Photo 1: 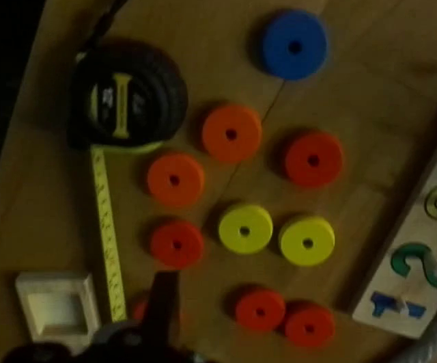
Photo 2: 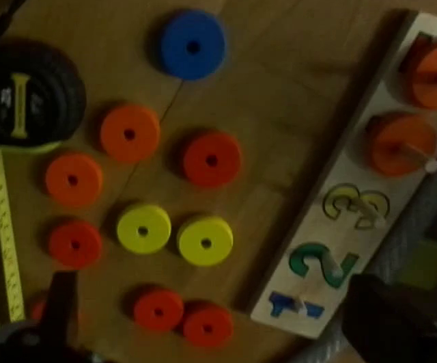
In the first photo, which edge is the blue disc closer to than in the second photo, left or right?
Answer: Right.
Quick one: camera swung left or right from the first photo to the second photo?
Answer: Right.
